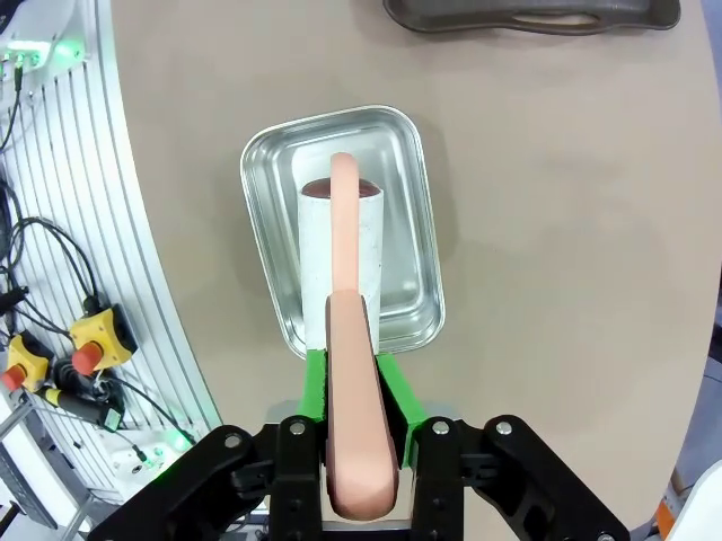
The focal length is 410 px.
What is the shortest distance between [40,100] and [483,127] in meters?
0.615

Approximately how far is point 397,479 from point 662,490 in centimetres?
65.6

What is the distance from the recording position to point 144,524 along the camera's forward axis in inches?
2.63

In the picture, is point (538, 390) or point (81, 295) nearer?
point (538, 390)

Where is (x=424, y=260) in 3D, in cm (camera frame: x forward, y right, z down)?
(32.7, 5.0, -1.4)

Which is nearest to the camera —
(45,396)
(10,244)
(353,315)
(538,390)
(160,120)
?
(353,315)

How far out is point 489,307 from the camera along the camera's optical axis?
14.22 inches

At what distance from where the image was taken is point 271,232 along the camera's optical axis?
0.317 metres

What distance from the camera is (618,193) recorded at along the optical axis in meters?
0.322

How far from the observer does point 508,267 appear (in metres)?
0.348

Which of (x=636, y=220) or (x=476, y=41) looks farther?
(x=636, y=220)

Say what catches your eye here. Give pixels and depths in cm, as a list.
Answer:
- roll [316, 259]: 19.0 cm

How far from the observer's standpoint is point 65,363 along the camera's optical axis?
552 millimetres

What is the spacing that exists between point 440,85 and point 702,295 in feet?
1.227

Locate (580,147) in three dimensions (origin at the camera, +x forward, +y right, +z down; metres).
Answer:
(0.311, 0.191, -0.115)

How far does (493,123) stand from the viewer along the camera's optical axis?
12.15 inches

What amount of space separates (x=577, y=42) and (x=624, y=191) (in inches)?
5.65

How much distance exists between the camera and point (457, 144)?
31.6cm
